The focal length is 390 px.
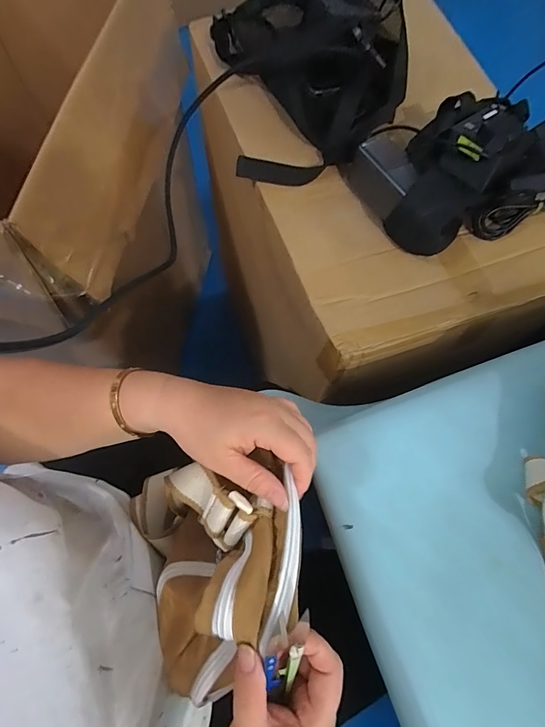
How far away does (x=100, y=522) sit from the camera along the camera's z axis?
375 millimetres

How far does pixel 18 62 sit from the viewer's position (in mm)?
996

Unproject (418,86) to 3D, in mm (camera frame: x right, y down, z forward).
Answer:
(242, -447, 686)

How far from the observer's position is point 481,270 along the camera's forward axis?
50.4 centimetres

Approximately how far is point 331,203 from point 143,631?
1.753ft

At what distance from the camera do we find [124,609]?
324 millimetres

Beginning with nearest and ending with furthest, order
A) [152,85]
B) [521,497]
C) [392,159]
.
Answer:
[521,497]
[392,159]
[152,85]

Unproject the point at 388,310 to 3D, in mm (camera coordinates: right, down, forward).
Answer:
(139, -59, 465)

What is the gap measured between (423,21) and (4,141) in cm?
110.2

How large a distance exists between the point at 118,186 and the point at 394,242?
1.451ft

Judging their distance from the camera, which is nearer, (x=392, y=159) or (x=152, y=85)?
(x=392, y=159)

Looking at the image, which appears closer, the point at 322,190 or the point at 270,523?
the point at 270,523

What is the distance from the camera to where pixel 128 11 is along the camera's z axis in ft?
2.192

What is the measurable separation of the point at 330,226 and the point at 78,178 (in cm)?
35.5

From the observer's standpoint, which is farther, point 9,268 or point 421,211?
point 9,268

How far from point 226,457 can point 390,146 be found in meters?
0.462

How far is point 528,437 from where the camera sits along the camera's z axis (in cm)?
36.3

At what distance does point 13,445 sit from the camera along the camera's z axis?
1.071 ft

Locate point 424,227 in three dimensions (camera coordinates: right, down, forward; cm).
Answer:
(18.2, -15.7, 47.6)

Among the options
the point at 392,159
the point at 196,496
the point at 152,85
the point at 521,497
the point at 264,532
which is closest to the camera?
the point at 264,532

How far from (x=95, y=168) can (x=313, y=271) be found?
1.187 feet

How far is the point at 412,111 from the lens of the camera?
2.036 feet

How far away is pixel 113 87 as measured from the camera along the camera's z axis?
0.624 m
